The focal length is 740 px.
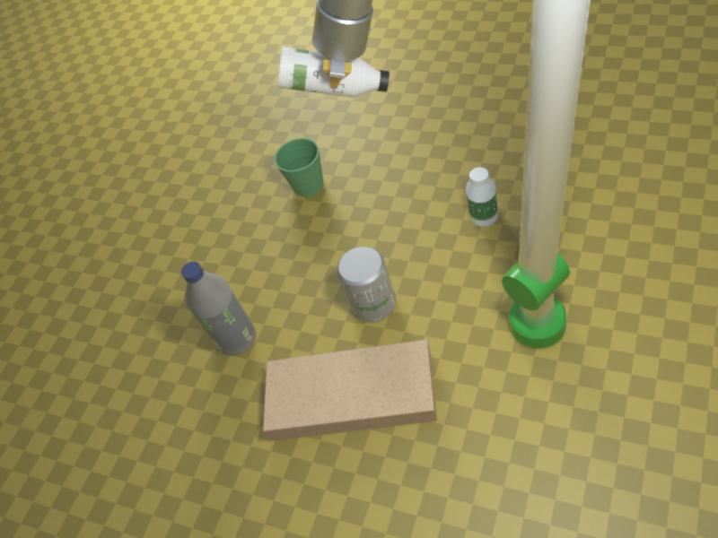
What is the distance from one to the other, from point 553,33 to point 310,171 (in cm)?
72.9

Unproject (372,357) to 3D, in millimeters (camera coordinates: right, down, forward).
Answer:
(21, 132, 1104)

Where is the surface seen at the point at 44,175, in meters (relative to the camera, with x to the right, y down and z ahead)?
(-0.676, -0.202, 1.589)

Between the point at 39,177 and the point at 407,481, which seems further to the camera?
the point at 39,177

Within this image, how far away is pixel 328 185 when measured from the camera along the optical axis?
138.8 cm

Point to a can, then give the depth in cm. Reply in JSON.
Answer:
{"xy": [366, 283], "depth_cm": 109.9}

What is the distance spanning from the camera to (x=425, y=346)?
43.11 inches

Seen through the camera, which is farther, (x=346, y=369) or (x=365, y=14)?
(x=346, y=369)

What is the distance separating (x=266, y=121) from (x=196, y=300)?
57.0cm

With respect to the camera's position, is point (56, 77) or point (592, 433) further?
point (56, 77)

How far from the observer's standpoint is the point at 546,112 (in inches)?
28.42

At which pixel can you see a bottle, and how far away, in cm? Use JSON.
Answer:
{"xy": [481, 197], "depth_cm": 119.5}

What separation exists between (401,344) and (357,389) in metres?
0.095

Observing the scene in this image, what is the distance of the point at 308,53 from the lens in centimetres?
103.0

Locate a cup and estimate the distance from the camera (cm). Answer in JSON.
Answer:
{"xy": [298, 159], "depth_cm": 138.6}

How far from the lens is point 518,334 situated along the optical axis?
1.085m

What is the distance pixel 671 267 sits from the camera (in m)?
1.126

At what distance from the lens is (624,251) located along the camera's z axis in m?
1.162

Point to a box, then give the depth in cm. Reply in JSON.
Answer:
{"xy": [349, 391], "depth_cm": 107.8}

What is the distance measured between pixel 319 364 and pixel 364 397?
3.72 inches

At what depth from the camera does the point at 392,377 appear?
3.533 ft
